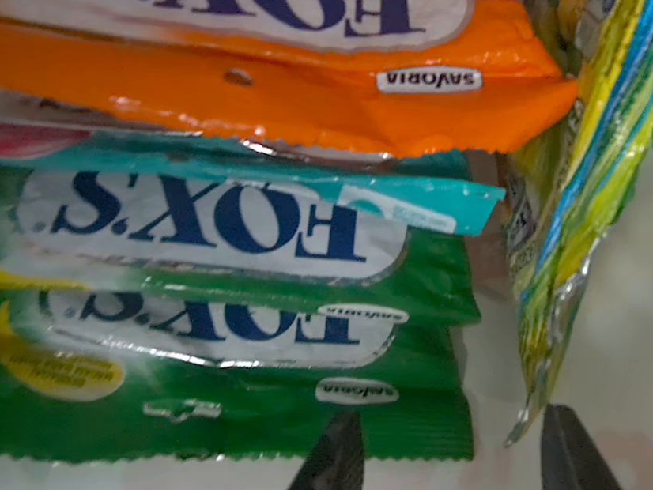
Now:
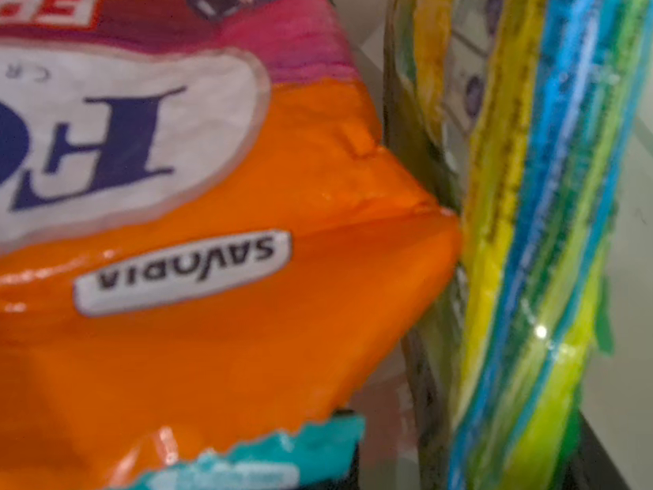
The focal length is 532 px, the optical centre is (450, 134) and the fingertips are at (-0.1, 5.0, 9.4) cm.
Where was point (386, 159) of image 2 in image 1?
[537, 44]
